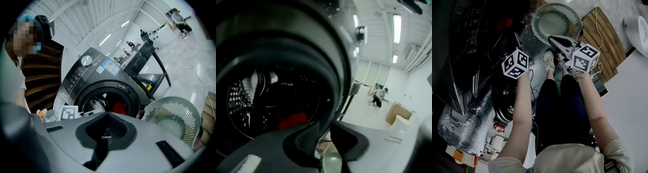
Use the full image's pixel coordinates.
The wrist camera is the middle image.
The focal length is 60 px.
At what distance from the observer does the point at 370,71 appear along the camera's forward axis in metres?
4.390

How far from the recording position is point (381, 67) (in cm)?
378.2

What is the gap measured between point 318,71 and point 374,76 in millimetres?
5740

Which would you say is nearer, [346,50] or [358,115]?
[346,50]

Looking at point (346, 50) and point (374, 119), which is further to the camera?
point (374, 119)

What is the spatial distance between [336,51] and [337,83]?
3.67 inches

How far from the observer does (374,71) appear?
4163 millimetres

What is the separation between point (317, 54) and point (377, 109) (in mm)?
3074

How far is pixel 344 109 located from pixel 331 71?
902 millimetres

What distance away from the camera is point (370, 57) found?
405.8cm

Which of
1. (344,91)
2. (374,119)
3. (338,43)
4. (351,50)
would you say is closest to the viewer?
(338,43)

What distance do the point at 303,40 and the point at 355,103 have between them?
100.59 inches

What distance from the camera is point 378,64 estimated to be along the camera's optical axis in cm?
395.6

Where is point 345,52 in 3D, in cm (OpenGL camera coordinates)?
(4.7, 7.9, -13.0)

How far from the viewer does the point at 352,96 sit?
0.817 m

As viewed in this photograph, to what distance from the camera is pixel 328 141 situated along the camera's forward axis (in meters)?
0.276

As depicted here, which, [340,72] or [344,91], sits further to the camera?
[344,91]

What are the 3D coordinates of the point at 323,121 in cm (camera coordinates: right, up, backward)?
(-0.3, -16.1, -26.2)

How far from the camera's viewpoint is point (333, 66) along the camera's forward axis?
0.138 m

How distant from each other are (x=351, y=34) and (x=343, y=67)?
0.284 ft

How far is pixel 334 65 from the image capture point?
13.9 cm

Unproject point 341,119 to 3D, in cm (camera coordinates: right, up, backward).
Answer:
(30.2, -55.0, -96.9)

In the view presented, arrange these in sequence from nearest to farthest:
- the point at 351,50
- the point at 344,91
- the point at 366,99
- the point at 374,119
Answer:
the point at 351,50, the point at 344,91, the point at 374,119, the point at 366,99
